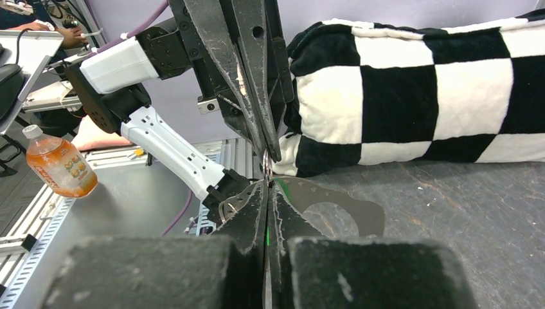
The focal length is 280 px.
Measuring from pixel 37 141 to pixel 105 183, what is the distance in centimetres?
18.2

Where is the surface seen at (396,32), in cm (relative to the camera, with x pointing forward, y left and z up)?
(55.6, -25.2, 24.7)

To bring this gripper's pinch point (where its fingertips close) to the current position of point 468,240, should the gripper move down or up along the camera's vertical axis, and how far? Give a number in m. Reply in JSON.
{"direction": "down", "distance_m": 0.146}

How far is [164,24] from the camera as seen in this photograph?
0.29 meters

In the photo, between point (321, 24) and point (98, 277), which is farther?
point (321, 24)

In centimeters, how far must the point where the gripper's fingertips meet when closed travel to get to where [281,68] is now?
10.5

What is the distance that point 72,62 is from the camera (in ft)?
1.41

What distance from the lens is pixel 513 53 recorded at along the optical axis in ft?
1.76

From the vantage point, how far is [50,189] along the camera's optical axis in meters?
0.75

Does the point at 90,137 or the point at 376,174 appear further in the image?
the point at 90,137

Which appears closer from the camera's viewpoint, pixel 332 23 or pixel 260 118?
pixel 260 118

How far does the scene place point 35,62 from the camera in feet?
1.36

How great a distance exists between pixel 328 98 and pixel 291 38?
0.628ft

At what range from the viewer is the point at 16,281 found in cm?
56.0

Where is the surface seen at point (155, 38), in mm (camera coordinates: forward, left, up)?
(299, 125, 127)

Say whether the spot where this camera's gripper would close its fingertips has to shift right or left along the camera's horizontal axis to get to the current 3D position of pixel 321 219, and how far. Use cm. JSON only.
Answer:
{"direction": "right", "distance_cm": 11.0}

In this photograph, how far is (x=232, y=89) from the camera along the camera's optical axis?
0.554 ft

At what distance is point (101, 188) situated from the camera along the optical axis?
736 mm

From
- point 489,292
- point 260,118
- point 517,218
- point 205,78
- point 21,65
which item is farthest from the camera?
point 517,218

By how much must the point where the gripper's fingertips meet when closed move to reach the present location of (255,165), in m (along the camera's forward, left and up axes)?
(0.594, 0.040, -0.009)

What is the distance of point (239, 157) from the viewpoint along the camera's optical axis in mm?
773

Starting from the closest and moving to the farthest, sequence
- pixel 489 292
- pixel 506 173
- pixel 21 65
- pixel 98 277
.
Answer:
pixel 98 277
pixel 21 65
pixel 489 292
pixel 506 173

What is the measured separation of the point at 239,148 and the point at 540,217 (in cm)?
68.9

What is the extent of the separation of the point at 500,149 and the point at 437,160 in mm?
124

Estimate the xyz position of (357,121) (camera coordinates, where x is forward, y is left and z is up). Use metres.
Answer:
(0.569, -0.176, 0.070)

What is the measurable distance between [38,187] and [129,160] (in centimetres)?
166.5

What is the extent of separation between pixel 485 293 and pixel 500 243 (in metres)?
0.12
